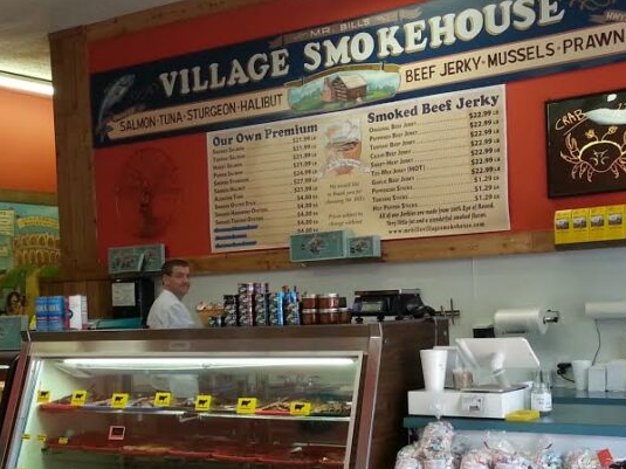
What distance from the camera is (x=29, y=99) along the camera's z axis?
372 inches

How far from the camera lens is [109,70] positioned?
7.36 m

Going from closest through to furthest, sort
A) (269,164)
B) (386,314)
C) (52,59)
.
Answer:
(386,314)
(269,164)
(52,59)

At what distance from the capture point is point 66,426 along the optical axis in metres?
4.97

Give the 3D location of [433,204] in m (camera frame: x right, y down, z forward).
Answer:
(0.75, -0.19, 5.68)

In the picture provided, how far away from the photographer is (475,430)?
3768 mm

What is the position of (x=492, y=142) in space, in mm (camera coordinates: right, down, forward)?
(1075, -552, 5473)

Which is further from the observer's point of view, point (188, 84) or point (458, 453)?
point (188, 84)

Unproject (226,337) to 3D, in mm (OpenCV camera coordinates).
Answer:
(-397, 477, 4216)

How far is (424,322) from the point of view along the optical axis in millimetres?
4220

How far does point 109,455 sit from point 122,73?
3.47 meters

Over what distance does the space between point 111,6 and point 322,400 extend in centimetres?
410

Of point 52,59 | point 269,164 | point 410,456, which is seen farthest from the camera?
point 52,59

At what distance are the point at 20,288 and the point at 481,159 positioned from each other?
5315 mm

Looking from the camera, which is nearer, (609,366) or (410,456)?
(410,456)

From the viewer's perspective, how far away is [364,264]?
19.7 ft

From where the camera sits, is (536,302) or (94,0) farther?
(94,0)

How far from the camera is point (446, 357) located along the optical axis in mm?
3866

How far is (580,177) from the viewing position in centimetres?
512

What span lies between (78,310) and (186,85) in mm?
2406

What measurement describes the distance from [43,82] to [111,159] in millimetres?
2089

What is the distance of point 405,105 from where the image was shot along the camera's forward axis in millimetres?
5833

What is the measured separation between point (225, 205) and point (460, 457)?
342 cm
